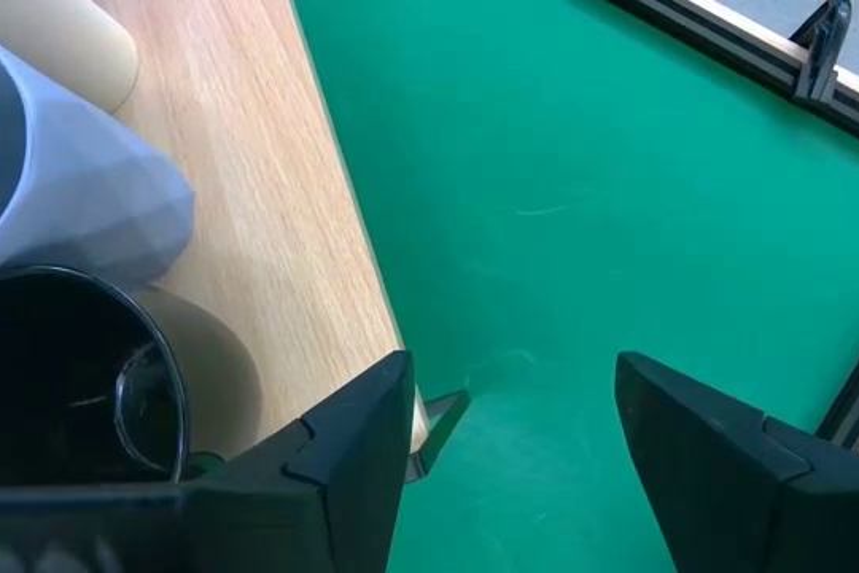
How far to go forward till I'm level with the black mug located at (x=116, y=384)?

Roughly 11.4 centimeters.

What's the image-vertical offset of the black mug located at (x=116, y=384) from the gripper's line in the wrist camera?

7.2 centimeters down.

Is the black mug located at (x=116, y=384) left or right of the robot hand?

Left.

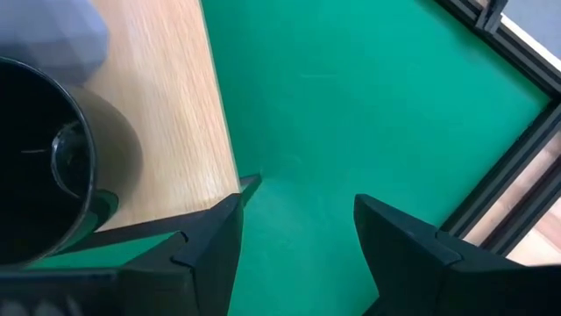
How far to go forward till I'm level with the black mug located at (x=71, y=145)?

Roughly 11.7 centimeters.

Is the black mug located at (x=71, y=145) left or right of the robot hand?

Left.

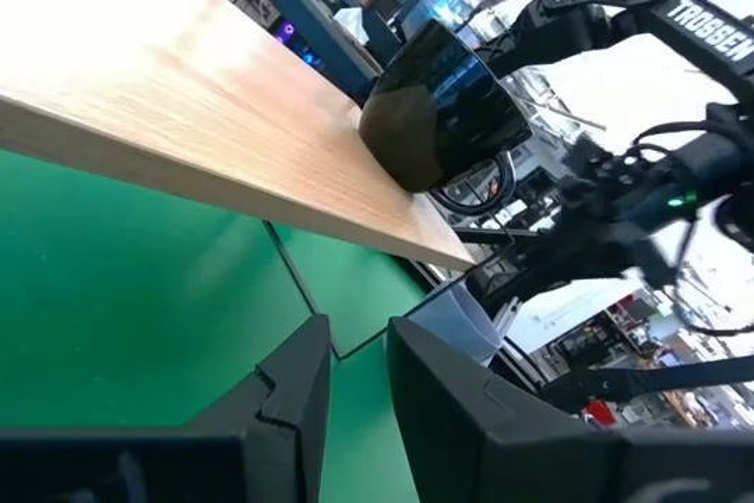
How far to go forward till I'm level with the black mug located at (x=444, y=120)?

Roughly 21.0 centimeters.

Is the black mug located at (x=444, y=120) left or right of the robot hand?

Right.

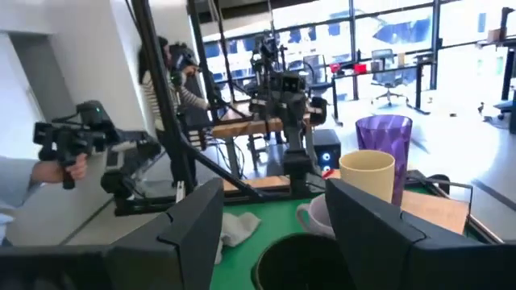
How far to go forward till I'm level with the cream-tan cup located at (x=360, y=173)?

Roughly 22.8 centimeters.

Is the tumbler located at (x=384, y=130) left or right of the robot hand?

Right.

